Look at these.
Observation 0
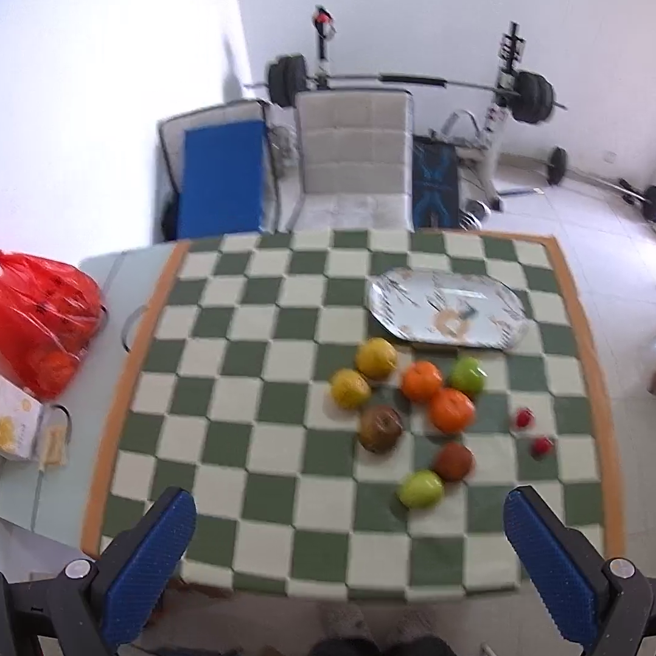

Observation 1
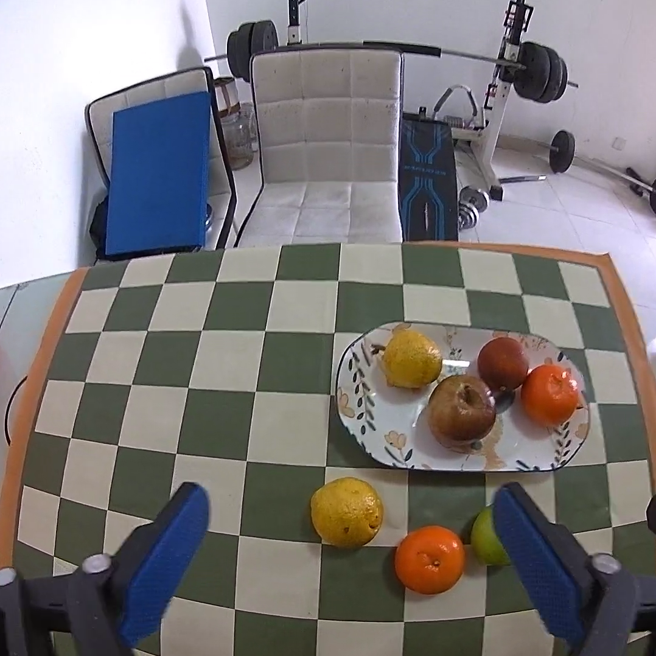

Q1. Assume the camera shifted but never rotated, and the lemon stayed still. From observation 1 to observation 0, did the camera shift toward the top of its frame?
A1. no

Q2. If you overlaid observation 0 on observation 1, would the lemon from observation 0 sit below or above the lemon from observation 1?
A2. above

